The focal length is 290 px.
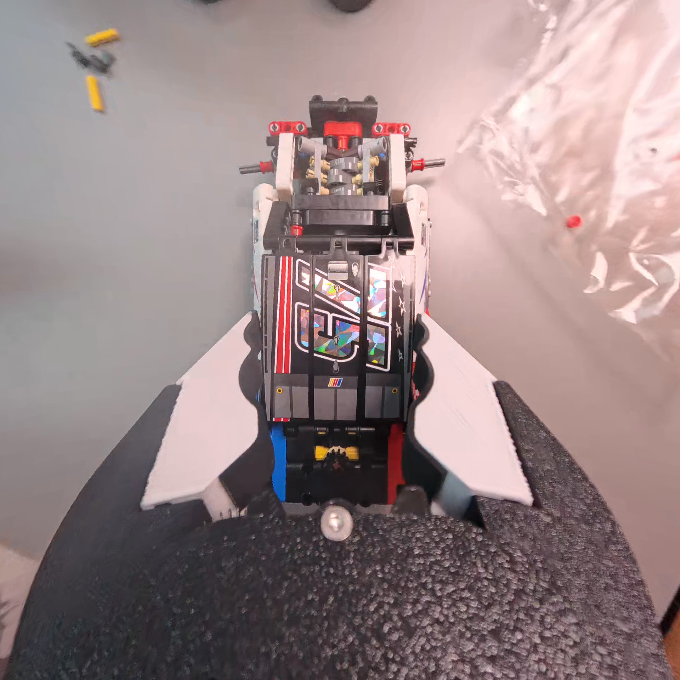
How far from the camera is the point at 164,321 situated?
229 mm

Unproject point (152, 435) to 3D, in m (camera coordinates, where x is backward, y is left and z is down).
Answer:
(-0.072, 0.048, 0.024)

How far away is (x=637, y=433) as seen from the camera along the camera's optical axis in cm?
20.3

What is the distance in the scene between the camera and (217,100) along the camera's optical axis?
0.687 ft

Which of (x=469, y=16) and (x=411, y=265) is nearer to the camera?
(x=411, y=265)

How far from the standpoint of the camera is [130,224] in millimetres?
224

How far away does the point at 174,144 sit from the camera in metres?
0.215

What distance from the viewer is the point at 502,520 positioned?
0.056m

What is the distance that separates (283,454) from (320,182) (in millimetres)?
151

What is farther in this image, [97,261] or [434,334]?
[97,261]

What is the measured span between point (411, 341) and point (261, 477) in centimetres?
8.9

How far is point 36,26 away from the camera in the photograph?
0.216m

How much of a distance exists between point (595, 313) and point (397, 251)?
165mm

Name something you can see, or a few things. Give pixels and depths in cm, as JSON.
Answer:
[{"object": "car", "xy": [338, 213], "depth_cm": 14.7}]

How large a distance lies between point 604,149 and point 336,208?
16.8cm

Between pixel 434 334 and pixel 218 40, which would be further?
pixel 218 40

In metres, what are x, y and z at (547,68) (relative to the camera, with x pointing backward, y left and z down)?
(-0.167, -0.121, -0.159)

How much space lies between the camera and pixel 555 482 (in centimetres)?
6.2
